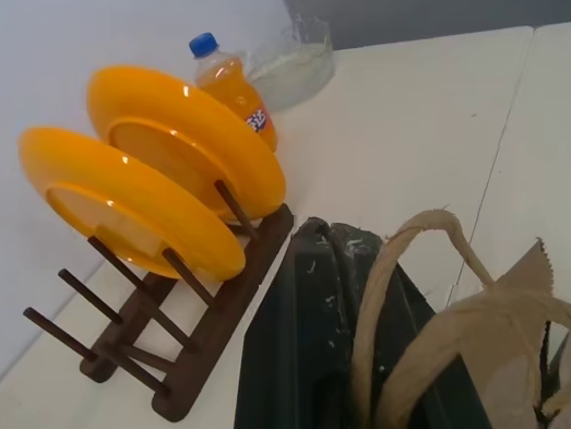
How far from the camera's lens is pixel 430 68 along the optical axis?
514 millimetres

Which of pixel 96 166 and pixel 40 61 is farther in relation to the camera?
pixel 40 61

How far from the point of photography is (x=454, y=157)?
1.286 ft

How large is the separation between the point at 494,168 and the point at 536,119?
71 mm

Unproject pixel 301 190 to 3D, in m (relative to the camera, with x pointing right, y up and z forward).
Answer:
(0.017, 0.024, 0.447)

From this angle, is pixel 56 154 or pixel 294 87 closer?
pixel 56 154

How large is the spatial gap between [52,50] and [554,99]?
496 millimetres

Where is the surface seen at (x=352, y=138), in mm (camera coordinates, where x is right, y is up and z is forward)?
(74, 84, 475)

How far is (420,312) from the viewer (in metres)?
0.066

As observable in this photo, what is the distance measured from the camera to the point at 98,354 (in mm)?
376

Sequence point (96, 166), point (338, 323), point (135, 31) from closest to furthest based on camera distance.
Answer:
point (338, 323) < point (96, 166) < point (135, 31)

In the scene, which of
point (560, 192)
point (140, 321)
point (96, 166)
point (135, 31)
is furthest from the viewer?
point (135, 31)

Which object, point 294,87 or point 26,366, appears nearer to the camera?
point 26,366

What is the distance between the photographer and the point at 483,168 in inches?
14.57

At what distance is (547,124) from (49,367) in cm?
50.9

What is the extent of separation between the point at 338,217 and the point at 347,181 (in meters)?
0.048

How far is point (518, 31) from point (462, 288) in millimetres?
370

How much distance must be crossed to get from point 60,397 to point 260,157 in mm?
277

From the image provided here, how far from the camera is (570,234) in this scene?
0.968 feet

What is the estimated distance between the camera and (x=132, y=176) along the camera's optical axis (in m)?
0.255

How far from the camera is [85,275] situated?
0.483m

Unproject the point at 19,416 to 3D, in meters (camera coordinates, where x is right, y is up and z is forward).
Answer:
(-0.235, -0.179, 0.388)

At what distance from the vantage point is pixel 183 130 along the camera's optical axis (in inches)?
12.03
